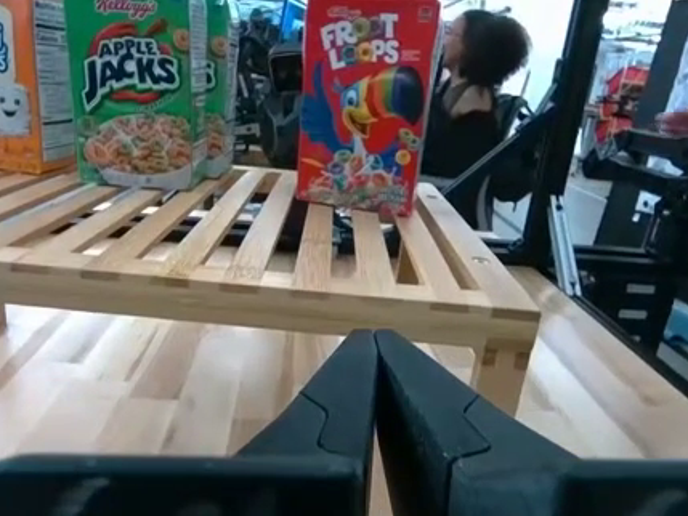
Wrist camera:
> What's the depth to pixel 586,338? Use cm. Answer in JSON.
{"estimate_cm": 57.3}
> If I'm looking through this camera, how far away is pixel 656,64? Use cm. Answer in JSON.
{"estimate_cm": 333.2}
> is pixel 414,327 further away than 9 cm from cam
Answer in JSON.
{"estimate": true}
